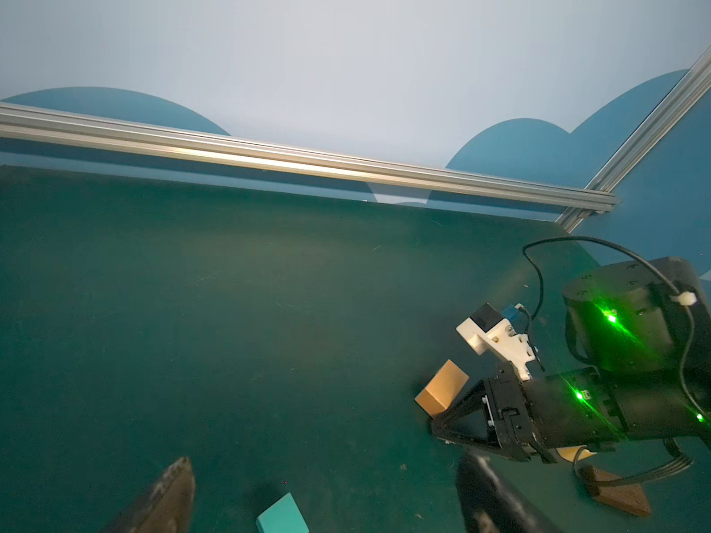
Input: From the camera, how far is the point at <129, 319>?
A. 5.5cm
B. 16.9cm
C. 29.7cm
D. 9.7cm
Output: C
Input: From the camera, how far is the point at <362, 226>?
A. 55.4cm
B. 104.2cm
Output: A
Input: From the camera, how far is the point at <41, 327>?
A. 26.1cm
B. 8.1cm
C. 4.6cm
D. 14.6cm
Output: A
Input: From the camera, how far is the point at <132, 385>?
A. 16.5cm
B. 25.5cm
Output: B
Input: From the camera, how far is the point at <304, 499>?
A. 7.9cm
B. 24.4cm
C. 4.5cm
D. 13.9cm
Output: B
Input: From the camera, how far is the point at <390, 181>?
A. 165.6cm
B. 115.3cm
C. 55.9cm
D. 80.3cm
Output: C
